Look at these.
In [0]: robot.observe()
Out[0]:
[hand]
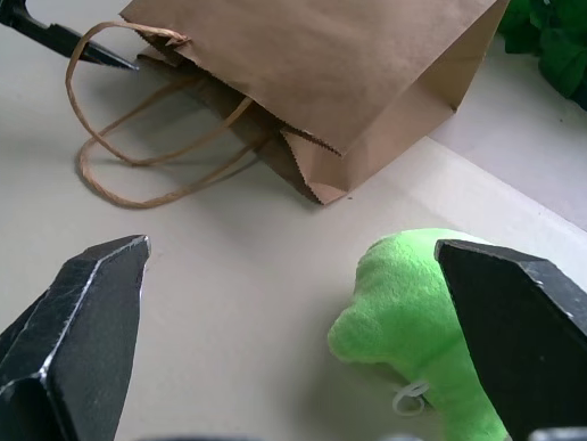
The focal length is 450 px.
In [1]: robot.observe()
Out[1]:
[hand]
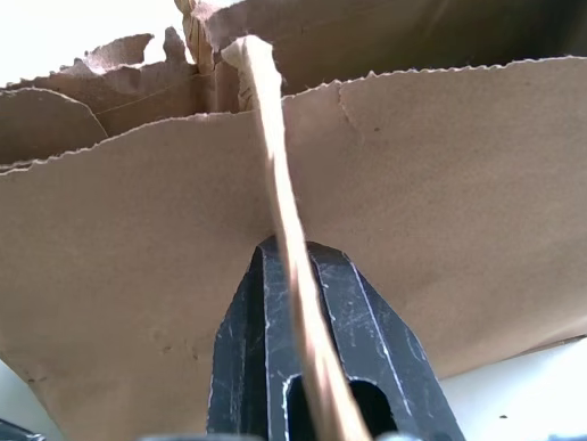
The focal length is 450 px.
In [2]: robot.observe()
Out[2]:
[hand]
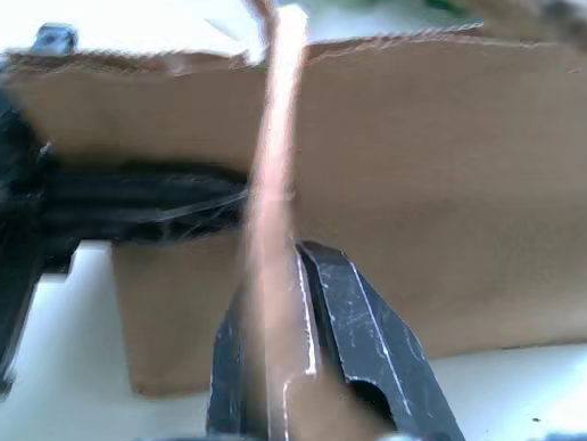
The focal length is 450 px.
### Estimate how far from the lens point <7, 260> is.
10.8 cm.

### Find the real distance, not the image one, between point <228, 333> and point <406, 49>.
6.3 cm.

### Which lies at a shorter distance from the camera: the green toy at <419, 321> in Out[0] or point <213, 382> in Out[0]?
The green toy at <419, 321> in Out[0].

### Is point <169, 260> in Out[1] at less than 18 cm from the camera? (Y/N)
Y.

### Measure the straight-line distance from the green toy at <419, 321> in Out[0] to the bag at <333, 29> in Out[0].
16.4 cm.

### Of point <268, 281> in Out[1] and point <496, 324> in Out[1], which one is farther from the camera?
Point <496, 324> in Out[1].

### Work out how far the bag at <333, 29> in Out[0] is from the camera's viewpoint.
24.5 cm.

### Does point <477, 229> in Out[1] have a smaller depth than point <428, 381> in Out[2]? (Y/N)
N.

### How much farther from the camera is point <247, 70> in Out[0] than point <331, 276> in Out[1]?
17.2 cm.

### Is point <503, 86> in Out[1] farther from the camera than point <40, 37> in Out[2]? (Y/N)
N.

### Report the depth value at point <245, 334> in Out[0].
21.3 cm.

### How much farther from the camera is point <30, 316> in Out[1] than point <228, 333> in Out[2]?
3.5 cm.

